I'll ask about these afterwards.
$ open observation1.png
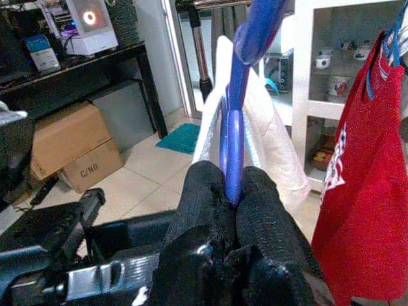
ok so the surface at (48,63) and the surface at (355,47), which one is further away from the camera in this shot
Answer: The surface at (48,63), by depth.
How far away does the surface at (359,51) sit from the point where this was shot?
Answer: 87.7 cm or so.
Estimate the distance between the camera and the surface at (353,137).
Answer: I'd estimate 43.6 cm.
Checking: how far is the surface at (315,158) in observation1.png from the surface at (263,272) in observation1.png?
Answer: approx 121.5 cm
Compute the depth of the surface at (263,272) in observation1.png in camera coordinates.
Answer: 5.7 cm.
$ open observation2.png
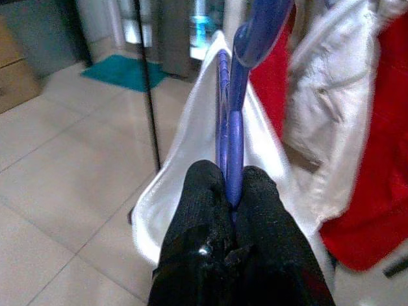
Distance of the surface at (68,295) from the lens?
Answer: That's 78.5 cm.
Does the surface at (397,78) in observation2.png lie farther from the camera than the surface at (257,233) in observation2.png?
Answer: Yes.
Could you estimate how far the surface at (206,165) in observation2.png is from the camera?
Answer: 8.5 cm or so.
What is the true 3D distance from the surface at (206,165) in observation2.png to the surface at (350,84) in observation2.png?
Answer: Straight line: 33.3 cm.
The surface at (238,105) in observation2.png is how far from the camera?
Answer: Looks like 8.2 cm.
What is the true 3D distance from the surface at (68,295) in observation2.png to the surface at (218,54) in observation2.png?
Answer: Around 90.1 cm, point to point.
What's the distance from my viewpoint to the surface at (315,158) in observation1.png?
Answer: It's about 117.0 cm away.
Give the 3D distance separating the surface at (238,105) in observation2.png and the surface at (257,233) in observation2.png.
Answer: Approximately 4.0 cm.
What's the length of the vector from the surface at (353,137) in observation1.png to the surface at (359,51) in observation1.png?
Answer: My estimate is 61.2 cm.
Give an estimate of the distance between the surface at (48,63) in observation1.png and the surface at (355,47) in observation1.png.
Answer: It comes to 138.4 cm.
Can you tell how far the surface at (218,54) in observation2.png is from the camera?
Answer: About 15.4 cm from the camera.
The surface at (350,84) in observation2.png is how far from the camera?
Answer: 34.0 cm.
